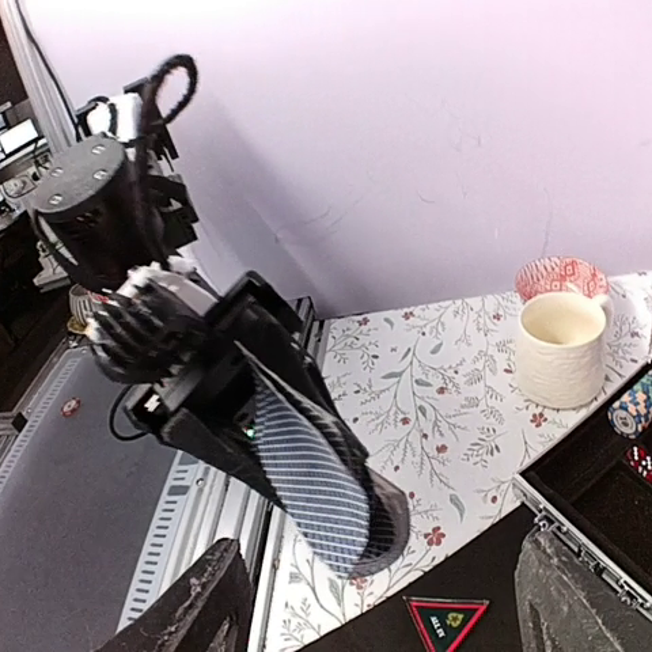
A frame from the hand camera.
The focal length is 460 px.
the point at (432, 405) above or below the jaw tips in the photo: above
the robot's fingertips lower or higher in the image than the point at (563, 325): lower
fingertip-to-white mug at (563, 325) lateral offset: 0.198 meters right
